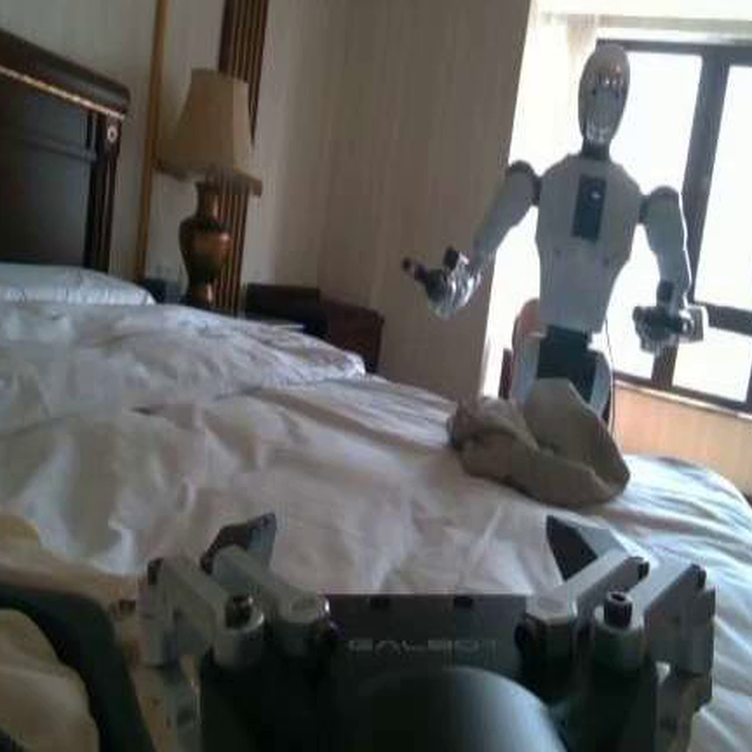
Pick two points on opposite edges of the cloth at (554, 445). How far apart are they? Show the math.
Physical size ~ 28.3 cm
Edge pixels: (469, 471), (606, 430)
Size in the image = sqrt((606 - 469)**2 + (471 - 430)**2) = 143 px
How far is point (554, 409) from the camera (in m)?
1.184
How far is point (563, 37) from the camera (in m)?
4.139
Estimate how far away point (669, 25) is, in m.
3.937
